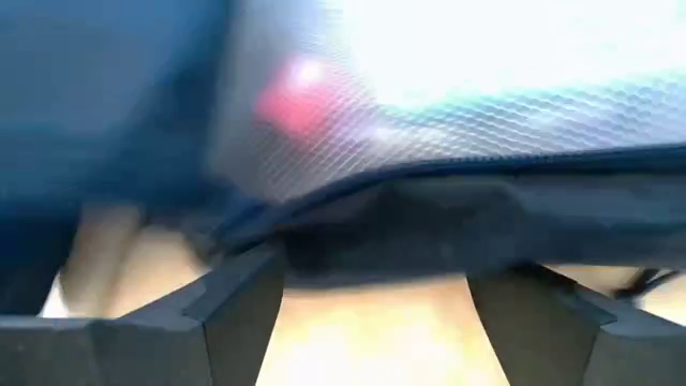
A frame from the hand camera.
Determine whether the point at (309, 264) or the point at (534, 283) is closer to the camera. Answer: the point at (534, 283)
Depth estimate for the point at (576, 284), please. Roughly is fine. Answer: 7 cm
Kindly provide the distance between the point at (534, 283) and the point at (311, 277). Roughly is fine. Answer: 6 cm
